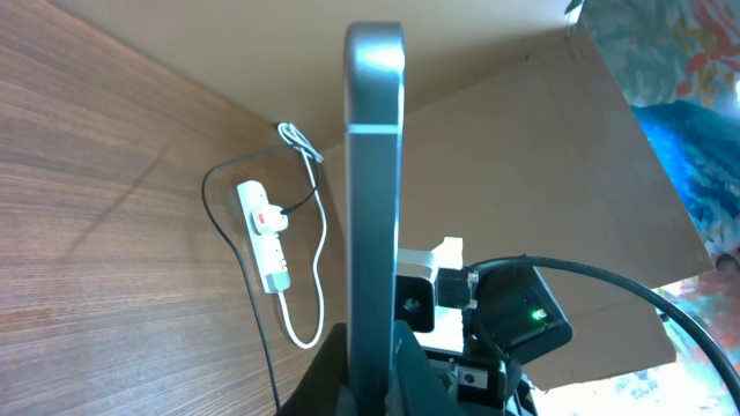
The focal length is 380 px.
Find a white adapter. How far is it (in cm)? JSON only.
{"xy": [266, 220], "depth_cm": 63.2}
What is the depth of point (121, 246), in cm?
42.5
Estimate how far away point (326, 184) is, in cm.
107.6
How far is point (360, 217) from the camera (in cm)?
6.4
